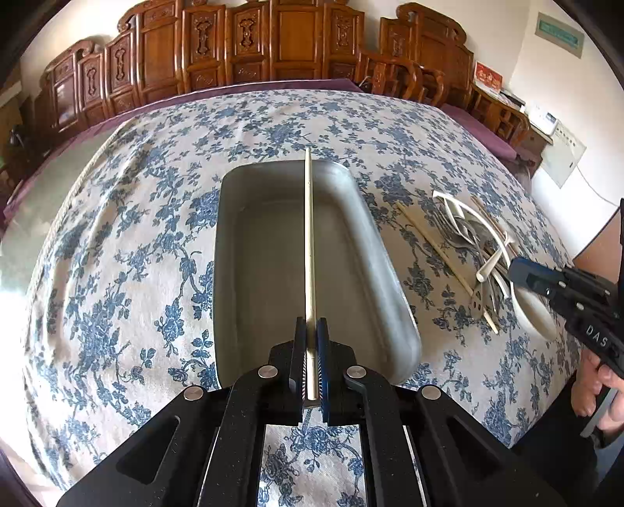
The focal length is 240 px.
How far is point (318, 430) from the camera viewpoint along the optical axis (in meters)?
0.14

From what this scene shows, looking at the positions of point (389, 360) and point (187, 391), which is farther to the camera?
point (389, 360)

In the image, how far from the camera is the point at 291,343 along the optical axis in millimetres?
102

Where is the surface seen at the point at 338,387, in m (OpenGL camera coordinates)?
(0.009, -0.043, -0.077)

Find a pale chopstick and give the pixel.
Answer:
(309, 242)

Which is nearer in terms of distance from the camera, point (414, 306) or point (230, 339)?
point (230, 339)

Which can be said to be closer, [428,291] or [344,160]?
[428,291]

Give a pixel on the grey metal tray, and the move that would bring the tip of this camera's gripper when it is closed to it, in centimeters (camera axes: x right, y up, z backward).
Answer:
(374,250), offset (5.0, 4.7, -5.4)

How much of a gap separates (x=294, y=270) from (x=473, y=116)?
168.3 centimetres

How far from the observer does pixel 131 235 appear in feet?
0.74

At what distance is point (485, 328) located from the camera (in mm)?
198

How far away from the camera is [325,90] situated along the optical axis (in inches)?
20.96

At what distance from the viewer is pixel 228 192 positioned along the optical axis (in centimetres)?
20.7

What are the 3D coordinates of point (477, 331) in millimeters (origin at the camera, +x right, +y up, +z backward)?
(169, -67, -195)

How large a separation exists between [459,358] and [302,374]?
178 millimetres

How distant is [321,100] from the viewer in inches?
18.72

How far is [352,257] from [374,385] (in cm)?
16.5

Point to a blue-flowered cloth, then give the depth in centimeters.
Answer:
(117, 254), 20.9 centimeters

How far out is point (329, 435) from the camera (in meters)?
0.14

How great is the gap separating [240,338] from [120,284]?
0.483ft
